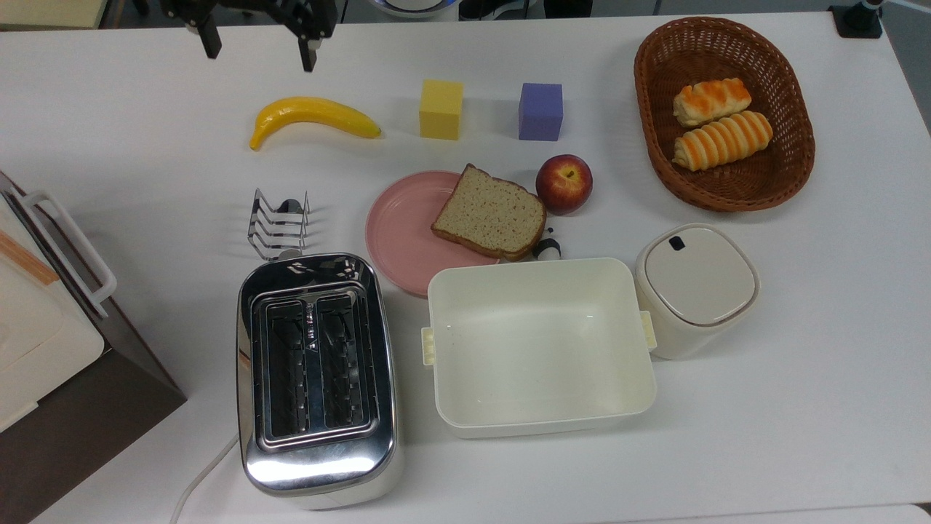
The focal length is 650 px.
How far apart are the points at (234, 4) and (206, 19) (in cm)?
4.9
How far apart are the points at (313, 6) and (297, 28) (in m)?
0.030
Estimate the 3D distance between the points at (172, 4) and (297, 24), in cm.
10.9
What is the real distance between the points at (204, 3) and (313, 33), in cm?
9.2
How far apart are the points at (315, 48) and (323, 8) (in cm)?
5.1
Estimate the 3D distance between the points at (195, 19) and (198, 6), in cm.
2.1
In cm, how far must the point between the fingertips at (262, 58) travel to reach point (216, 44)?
4.5
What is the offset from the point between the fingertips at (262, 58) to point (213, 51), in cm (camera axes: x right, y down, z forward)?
-4.4, -0.4, -0.8
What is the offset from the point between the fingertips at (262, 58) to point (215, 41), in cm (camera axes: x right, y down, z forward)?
-4.2, -1.4, -0.7
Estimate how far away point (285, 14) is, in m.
0.552
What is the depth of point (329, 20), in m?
0.569
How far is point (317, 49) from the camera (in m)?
0.596
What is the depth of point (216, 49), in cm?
61.5
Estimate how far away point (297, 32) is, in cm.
56.9
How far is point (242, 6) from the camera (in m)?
0.556
